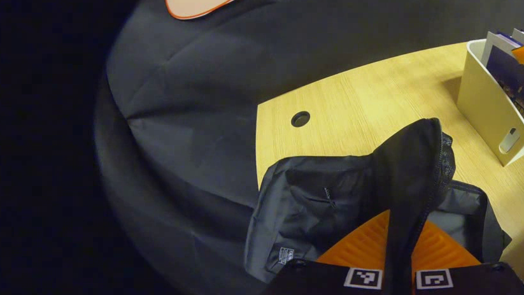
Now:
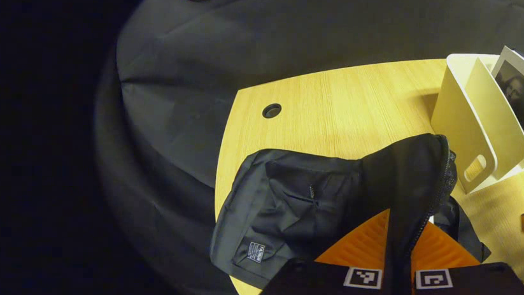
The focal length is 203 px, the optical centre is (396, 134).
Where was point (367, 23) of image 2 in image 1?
[378, 21]
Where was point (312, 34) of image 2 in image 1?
[326, 38]
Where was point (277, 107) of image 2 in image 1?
[305, 114]
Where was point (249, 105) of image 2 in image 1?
[275, 118]
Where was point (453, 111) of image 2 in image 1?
[477, 91]
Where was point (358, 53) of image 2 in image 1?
[373, 51]
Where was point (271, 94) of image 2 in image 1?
[294, 103]
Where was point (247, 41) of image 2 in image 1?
[260, 53]
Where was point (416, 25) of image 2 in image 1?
[423, 16]
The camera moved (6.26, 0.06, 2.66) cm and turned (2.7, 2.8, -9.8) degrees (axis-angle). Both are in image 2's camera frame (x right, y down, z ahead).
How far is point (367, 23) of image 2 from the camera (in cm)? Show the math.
In image 1: (378, 21)
Lens distortion: too large to triangulate
Depth by eye ≈ 47.0 cm
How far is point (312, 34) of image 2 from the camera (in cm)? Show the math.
In image 1: (326, 38)
Lens distortion: too large to triangulate
Depth by eye ≈ 44.8 cm
